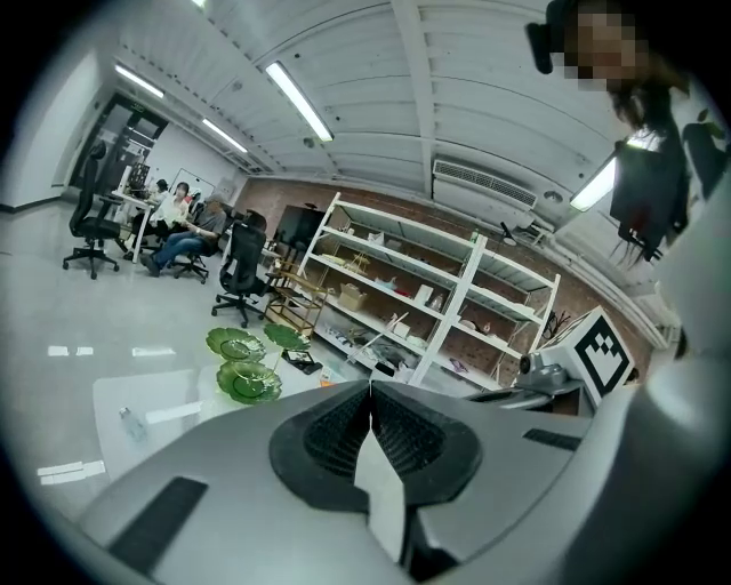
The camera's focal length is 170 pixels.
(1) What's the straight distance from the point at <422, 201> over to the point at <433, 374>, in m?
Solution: 2.547
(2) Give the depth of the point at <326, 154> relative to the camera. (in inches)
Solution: 103.1
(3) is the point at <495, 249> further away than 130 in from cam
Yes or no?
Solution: No.
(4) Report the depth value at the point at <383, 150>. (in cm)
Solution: 212.6
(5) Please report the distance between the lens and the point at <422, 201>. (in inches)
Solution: 95.1
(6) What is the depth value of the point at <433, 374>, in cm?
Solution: 216.3
